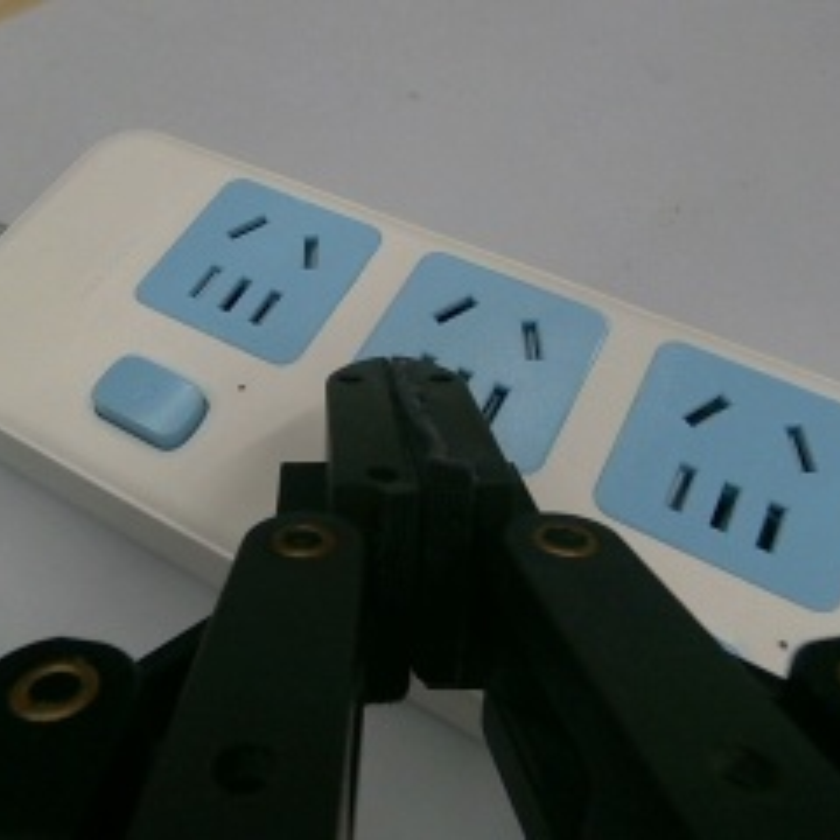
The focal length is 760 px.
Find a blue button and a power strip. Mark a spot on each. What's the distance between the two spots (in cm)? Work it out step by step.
Blue button: at (148, 397), depth: about 12.1 cm
Power strip: at (138, 341), depth: about 12.9 cm
Difference across the image: about 1.0 cm
Depth difference = 12.9 - 12.1 = 0.8 cm
Distance = sqrt(difference across the image^2 + depth difference^2) = sqrt(1.0^2 + 0.8^2) = 1.3 cm
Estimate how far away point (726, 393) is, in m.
0.12
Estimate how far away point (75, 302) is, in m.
0.14
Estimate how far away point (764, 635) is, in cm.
9.8
